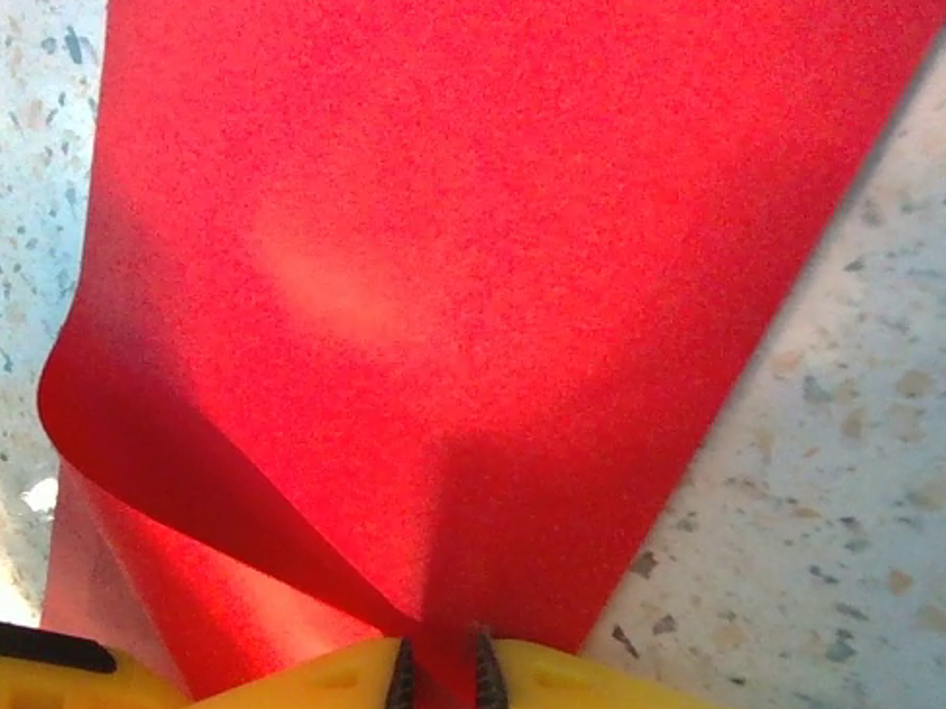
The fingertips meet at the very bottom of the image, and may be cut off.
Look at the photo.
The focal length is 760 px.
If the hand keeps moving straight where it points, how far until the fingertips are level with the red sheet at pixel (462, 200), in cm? Approximately 1.4 centimeters.
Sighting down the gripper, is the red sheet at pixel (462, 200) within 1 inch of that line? no
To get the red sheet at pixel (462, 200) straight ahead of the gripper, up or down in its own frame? Up.
